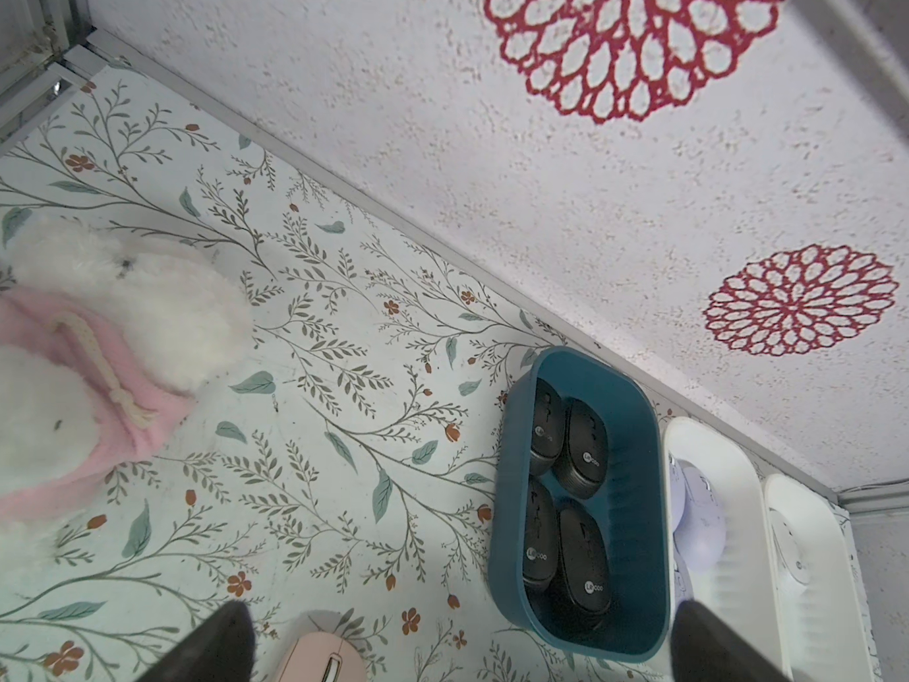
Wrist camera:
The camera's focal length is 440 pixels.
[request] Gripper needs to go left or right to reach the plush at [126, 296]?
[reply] left
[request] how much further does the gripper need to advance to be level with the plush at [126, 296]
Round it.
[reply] 0.16 m
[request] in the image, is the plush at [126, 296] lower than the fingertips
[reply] no
